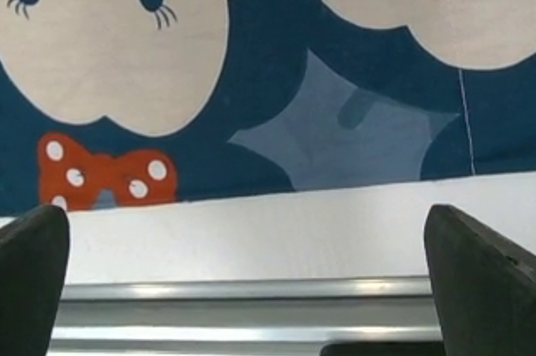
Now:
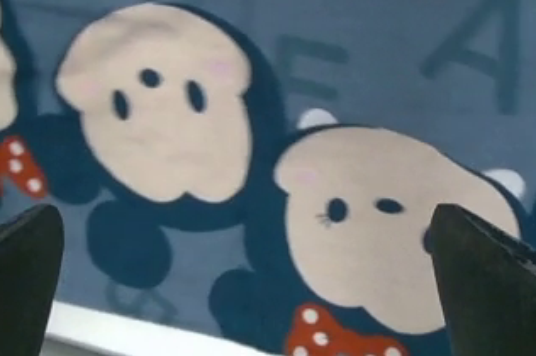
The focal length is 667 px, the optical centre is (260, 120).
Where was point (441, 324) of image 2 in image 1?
[197, 109]
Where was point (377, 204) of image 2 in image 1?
out of view
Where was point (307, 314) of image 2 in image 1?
[51, 149]
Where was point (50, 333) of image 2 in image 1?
out of view
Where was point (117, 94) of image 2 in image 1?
out of view
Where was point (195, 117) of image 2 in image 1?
out of view
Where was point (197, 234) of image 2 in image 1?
out of view
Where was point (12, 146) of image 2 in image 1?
out of view
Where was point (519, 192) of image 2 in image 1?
out of view
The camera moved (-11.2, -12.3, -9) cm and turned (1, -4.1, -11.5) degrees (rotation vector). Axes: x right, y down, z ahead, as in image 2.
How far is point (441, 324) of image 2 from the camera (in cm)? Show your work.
Match in image 1: (197, 109)
Lens distortion: small
Corrected for the turn = (197, 109) rotated by (-1, 4.1, 11.5) degrees = (247, 113)
Parallax in y = 113 - 324 = -211 px
Pixels from centre = 113 - 120 = -7 px
Depth = (focal length * move down - pixels from centre * move ahead) / parallax = (667 * (-12.3) - (-7) * (-9)) / (-211) = (-8204.1 - 63) / (-211) = -8267.1 / (-211) = 39.2 cm
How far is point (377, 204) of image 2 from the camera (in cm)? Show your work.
Match in image 1: out of view, so can't triangulate
Depth by eye: about 37.5 cm
